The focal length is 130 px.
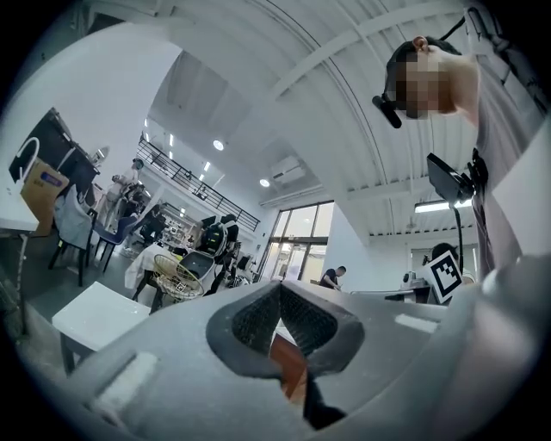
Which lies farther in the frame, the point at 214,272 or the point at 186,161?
the point at 186,161

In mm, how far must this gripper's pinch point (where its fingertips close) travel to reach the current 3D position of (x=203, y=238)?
1609

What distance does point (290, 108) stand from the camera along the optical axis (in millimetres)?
1194

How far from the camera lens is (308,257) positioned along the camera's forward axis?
15.548ft

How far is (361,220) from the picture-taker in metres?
2.562

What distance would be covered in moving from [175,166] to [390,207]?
8541 millimetres

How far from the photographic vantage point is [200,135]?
5630 millimetres

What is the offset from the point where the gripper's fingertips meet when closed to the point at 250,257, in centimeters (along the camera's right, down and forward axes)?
(-125.5, 191.2, 573.2)

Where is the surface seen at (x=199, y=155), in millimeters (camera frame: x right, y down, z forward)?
(-4433, -3465, 6416)

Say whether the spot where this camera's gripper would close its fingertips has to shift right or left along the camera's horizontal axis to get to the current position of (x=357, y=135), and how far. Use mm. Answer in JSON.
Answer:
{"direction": "right", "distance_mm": 960}

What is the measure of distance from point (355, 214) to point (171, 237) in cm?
699.5

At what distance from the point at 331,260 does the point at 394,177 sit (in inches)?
115.27

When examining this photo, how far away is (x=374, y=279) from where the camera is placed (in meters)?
2.625

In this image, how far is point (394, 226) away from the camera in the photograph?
2.427 m

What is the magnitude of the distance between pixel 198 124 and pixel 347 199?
7354 mm

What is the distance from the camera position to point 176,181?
511.8 cm

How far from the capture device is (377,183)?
1719 millimetres

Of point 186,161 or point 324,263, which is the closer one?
point 324,263

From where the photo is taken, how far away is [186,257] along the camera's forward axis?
3.802 ft

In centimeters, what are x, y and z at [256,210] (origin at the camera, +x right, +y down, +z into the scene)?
(-127.5, -33.2, 793.7)

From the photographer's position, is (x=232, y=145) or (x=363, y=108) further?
(x=232, y=145)

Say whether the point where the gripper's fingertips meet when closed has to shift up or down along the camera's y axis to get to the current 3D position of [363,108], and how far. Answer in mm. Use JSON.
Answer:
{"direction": "up", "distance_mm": 1172}

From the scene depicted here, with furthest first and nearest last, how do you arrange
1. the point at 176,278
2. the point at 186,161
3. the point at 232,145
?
1. the point at 186,161
2. the point at 232,145
3. the point at 176,278

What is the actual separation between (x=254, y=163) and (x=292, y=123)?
5.550 metres

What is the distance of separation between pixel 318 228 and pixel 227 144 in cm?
587.6

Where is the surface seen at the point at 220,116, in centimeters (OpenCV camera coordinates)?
(-245.0, -435.2, 462.4)

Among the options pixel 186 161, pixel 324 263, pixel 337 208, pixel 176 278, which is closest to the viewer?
pixel 176 278
